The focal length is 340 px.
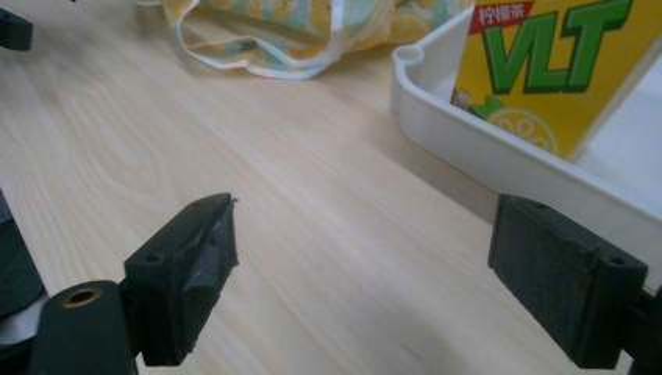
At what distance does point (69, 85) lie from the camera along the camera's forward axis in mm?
253

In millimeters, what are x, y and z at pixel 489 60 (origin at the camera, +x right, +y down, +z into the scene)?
(71, -57, 151)

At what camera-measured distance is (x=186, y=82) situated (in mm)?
243

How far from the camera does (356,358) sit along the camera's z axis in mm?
130

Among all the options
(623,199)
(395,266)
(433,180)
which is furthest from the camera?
(433,180)

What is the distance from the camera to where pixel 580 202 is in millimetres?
131

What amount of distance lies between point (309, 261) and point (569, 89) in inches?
5.01

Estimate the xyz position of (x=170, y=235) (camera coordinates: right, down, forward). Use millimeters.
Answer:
(-34, 10, 73)

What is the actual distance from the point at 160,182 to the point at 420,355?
159mm

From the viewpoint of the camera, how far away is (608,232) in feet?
0.427

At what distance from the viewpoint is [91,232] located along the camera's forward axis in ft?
0.570

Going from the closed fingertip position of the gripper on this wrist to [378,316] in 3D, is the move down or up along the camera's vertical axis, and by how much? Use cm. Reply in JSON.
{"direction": "down", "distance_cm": 4.6}

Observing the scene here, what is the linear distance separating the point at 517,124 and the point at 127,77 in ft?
0.865

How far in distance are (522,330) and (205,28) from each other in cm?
30.6

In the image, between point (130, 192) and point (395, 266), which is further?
point (130, 192)

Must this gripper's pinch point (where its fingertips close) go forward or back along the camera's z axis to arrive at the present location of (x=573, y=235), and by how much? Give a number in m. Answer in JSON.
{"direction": "back", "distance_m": 0.041}

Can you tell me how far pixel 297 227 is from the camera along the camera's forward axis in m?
0.166

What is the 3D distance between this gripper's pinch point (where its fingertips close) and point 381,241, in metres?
0.052

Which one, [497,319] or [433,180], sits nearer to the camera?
[497,319]

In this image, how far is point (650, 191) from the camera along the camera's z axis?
0.534 ft

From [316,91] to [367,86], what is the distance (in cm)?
3.4

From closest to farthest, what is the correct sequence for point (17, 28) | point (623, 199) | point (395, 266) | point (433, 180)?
point (623, 199)
point (395, 266)
point (433, 180)
point (17, 28)

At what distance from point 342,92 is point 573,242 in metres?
0.176

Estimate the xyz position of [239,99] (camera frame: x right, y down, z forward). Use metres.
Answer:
(-0.061, -0.059, 0.228)

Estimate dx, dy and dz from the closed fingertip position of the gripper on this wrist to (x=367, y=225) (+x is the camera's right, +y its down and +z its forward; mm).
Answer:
(9, 12, 51)

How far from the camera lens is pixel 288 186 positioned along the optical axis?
18.1cm

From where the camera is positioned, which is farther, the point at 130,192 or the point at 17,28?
the point at 17,28
